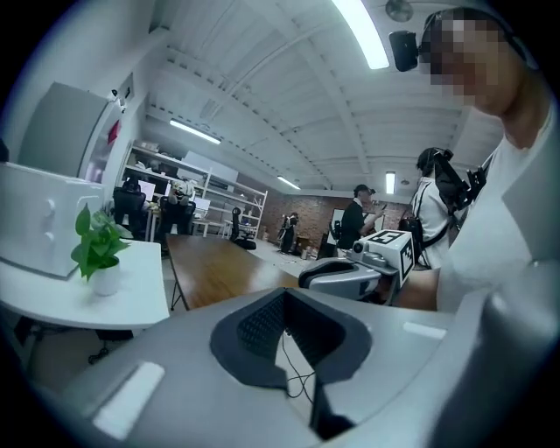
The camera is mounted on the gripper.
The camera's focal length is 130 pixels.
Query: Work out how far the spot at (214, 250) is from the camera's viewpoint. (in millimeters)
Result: 858
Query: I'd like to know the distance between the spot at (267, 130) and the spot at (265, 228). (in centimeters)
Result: 426.4
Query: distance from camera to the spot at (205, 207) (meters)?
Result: 2.493
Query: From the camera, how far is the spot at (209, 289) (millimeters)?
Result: 423
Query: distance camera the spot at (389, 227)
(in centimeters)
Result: 317.7
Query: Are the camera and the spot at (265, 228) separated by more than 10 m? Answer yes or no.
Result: no
